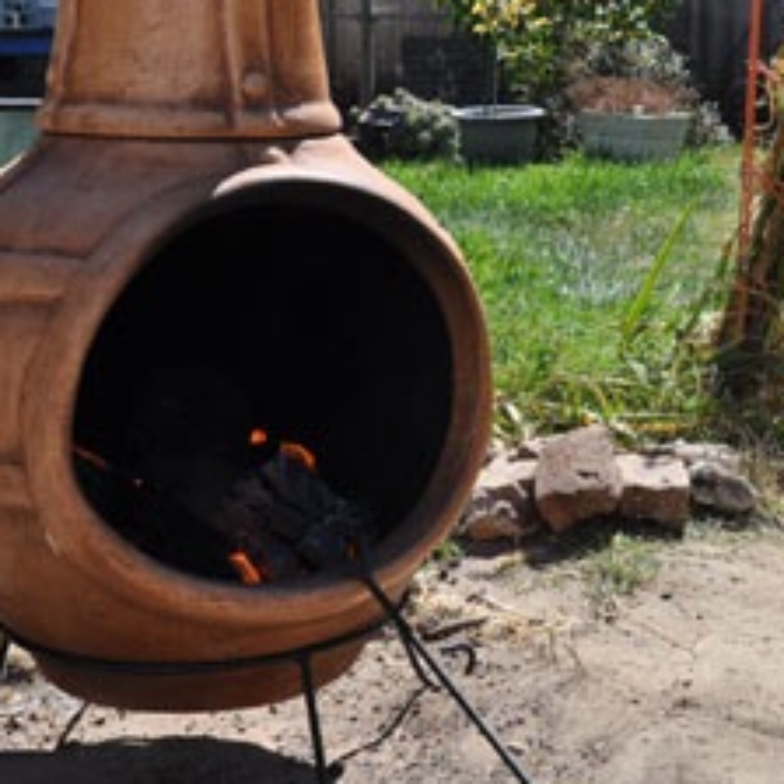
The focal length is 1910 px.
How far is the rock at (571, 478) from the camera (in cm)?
446.9
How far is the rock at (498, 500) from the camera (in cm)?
442.6
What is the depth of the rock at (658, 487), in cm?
454.3
